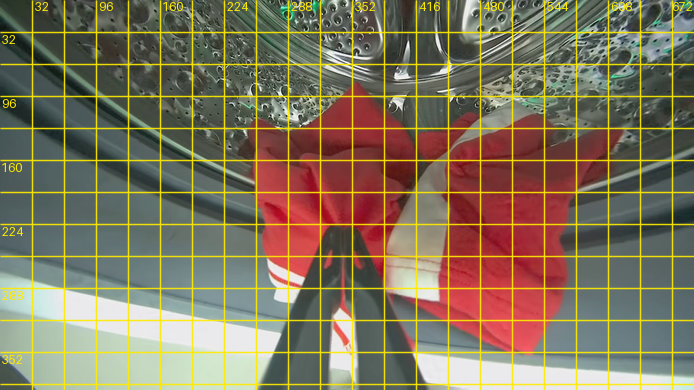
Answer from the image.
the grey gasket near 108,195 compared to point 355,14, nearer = the grey gasket near 108,195
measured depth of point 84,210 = 4.4 inches
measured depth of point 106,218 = 4.6 inches
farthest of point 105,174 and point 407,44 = point 407,44
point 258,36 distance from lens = 13.8 inches
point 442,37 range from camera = 13.3 inches
